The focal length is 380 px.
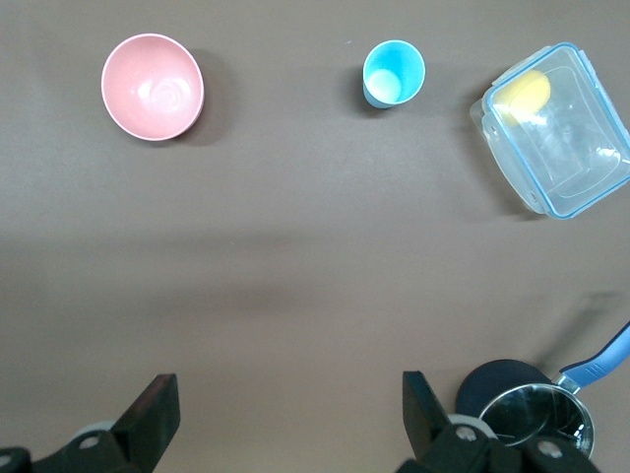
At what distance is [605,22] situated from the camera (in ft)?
1.74

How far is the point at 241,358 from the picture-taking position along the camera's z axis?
1.976ft

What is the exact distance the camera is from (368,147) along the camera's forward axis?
21.87 inches

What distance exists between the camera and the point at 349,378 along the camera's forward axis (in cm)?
60.7

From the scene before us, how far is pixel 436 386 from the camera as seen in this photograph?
609 millimetres

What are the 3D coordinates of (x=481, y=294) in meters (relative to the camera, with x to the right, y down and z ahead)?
(0.254, 0.087, 0.587)

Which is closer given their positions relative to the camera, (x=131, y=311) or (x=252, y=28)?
(x=252, y=28)

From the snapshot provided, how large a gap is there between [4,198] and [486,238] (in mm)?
729

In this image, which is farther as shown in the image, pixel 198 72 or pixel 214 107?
pixel 214 107

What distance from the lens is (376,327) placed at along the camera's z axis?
1.951 feet

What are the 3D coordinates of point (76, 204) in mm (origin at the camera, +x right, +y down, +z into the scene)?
(-362, -51, 568)

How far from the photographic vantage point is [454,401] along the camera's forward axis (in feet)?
2.01

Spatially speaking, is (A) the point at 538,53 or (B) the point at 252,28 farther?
(B) the point at 252,28

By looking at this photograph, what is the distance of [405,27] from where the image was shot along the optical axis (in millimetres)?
532

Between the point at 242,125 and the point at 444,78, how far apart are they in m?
0.30

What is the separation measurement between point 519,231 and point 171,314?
548mm

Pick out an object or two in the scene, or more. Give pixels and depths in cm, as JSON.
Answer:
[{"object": "steel pot", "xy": [532, 419], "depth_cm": 58.6}]

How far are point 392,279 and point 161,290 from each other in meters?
0.35
